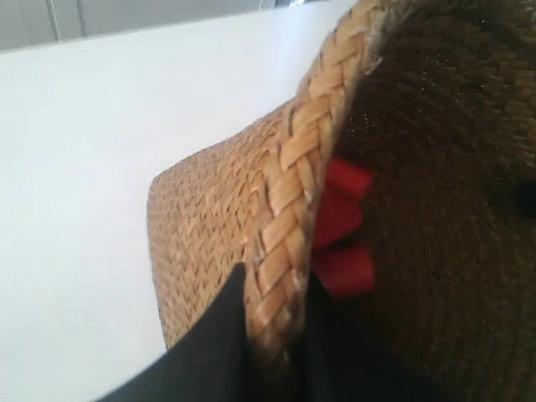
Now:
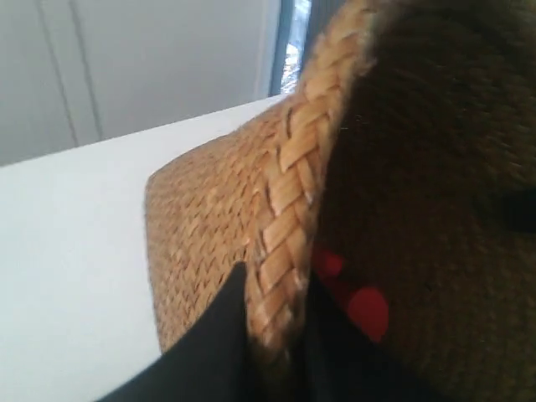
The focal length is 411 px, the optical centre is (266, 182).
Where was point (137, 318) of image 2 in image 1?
[128, 254]
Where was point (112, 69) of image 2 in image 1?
out of view
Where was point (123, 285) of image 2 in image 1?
[112, 218]
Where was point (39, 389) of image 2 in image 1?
[20, 323]
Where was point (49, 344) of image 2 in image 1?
[31, 277]
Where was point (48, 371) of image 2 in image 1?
[30, 305]
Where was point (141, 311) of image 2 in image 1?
[132, 247]
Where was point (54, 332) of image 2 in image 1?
[37, 265]
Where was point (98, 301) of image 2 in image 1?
[85, 234]
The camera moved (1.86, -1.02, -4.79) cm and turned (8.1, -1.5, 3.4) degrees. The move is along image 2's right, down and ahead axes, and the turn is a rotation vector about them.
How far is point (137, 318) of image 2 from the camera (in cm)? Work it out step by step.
Match in image 1: (128, 254)
Lens distortion: small
Corrected for the turn = (128, 254) rotated by (-8.1, 1.5, -3.4) degrees = (141, 323)
Parallax in y = 323 - 318 = 5 px, too small to triangulate
Estimated depth ≈ 47.1 cm
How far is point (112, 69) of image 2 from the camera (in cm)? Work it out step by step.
Match in image 1: out of view, so can't triangulate
Estimated depth ≈ 106.0 cm
